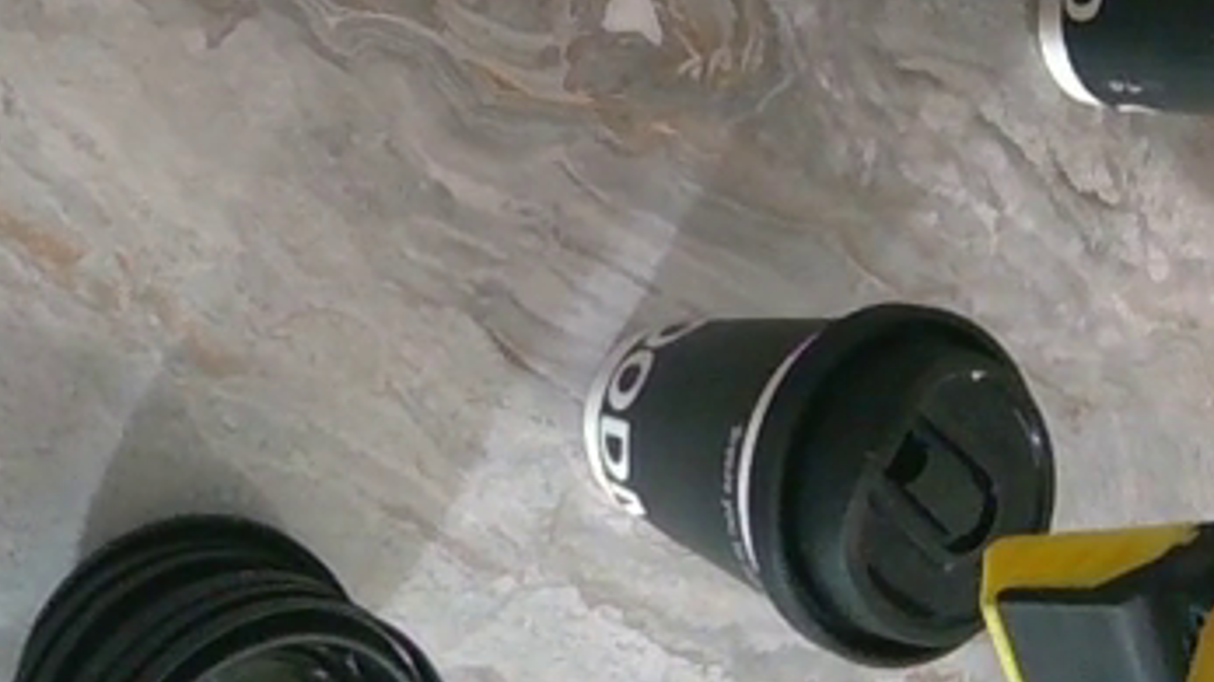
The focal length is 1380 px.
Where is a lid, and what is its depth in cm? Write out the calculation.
Location: (918, 442)
Edge pixels: (823, 623), (999, 350)
Apparent span = sqrt((999 - 823)^2 + (623 - 350)^2) = 325 px
Actual span ≈ 7.8 cm
Depth = focal length * actual span / apparent span = 1380 * 7.8 / 325 = 33.1 cm
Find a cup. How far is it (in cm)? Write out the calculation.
Location: (841, 459)
Edge pixels: (737, 576), (922, 309)
Apparent span = sqrt((922 - 737)^2 + (576 - 309)^2) = 325 px
Actual span ≈ 8.0 cm
Depth = focal length * actual span / apparent span = 1380 * 8.0 / 325 = 34.0 cm
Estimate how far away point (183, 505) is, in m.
0.37
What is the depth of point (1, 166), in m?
0.35
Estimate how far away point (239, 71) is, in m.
0.38
